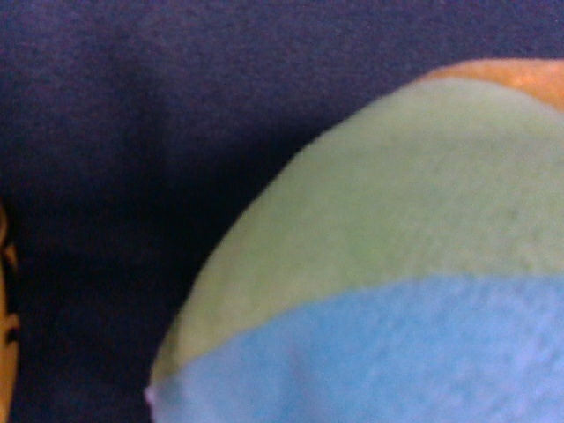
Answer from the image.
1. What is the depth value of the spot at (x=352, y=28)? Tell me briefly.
0.136 m or so.
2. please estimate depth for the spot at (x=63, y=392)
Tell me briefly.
About 0.136 m from the camera.
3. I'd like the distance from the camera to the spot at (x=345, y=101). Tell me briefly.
Roughly 0.136 m from the viewpoint.
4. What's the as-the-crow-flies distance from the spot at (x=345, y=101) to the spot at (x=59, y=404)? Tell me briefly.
It's about 0.105 m.
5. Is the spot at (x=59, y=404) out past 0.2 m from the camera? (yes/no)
No
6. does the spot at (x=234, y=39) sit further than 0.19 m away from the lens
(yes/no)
No
